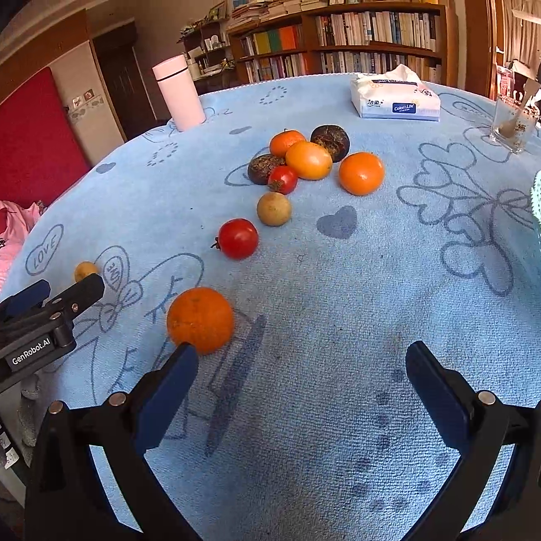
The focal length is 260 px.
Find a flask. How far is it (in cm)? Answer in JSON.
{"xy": [178, 97], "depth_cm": 35.6}
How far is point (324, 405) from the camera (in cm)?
11.4
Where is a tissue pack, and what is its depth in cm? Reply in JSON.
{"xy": [395, 99], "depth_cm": 27.9}
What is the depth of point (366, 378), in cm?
12.0
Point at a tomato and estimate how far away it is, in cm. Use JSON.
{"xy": [238, 238], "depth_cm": 16.9}
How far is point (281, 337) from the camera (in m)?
0.142
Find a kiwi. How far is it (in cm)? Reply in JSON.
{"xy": [274, 209], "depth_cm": 18.3}
